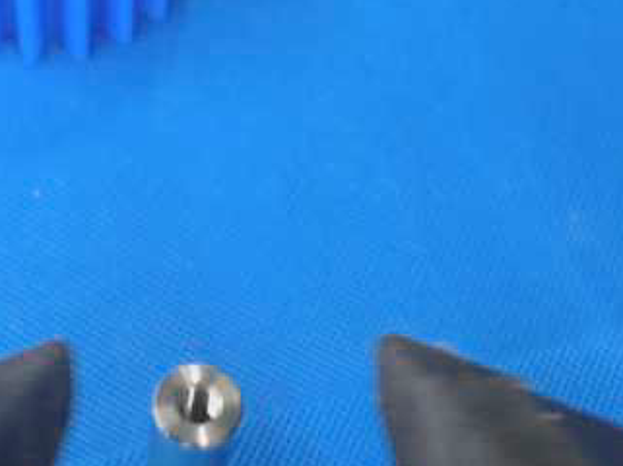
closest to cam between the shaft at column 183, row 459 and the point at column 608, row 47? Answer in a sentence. Looking at the shaft at column 183, row 459 and the point at column 608, row 47, what sits nearer the lens is the shaft at column 183, row 459.
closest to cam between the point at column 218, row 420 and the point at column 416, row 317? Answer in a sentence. Looking at the point at column 218, row 420 and the point at column 416, row 317, what sits nearer the lens is the point at column 218, row 420.
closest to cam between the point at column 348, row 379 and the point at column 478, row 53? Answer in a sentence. Looking at the point at column 348, row 379 and the point at column 478, row 53, what sits nearer the lens is the point at column 348, row 379.
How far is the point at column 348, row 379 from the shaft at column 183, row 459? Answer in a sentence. The segment joining the point at column 348, row 379 and the shaft at column 183, row 459 has a length of 2.3 inches.
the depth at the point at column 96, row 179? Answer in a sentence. The z-distance from the camera to the point at column 96, row 179 is 9.3 inches.
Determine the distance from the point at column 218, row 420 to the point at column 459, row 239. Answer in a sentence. The actual distance between the point at column 218, row 420 and the point at column 459, row 239 is close to 3.5 inches.
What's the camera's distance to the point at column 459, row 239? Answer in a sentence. The estimated depth of the point at column 459, row 239 from the camera is 9.4 inches.
